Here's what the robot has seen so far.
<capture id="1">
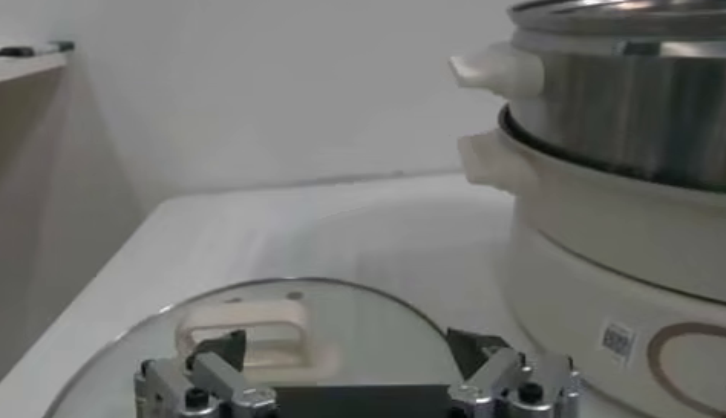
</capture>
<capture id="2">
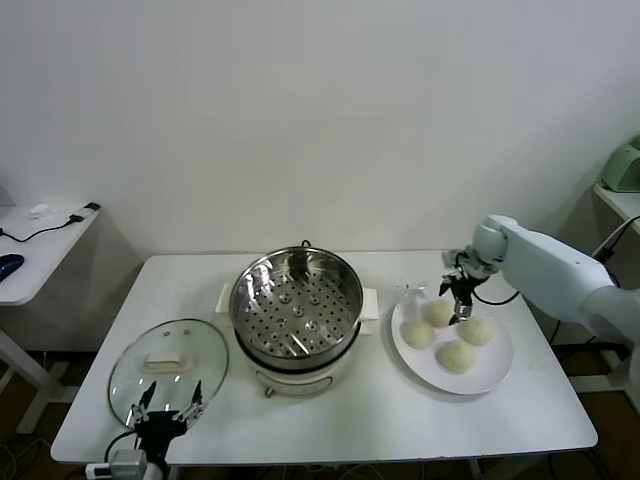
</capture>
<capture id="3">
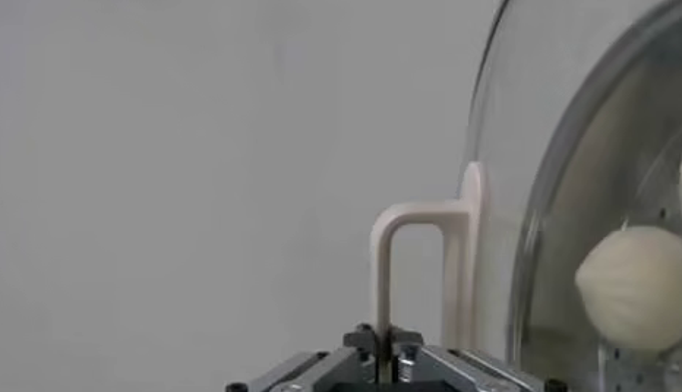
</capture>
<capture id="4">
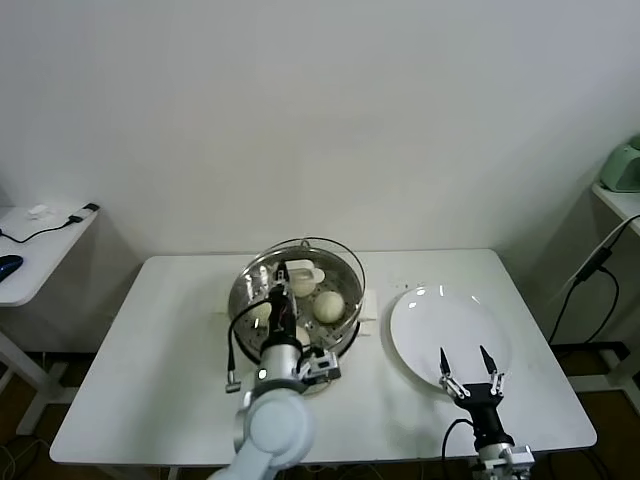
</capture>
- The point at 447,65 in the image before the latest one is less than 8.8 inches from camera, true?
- No
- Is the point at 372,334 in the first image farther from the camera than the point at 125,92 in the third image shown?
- No
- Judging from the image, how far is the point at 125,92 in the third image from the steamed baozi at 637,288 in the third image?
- 20.2 inches
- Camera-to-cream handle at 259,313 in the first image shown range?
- 11.9 inches
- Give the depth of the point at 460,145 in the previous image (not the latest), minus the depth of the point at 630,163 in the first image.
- 11.2 inches
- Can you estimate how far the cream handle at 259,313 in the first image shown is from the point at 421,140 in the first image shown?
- 16.8 inches
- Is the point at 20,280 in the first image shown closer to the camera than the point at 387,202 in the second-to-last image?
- No
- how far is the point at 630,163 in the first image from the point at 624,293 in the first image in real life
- 2.9 inches
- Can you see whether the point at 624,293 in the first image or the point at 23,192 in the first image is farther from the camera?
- The point at 23,192 in the first image
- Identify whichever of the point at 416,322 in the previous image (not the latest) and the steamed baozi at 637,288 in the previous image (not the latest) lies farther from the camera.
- The point at 416,322 in the previous image (not the latest)
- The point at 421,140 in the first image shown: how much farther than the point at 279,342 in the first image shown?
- 14.3 inches
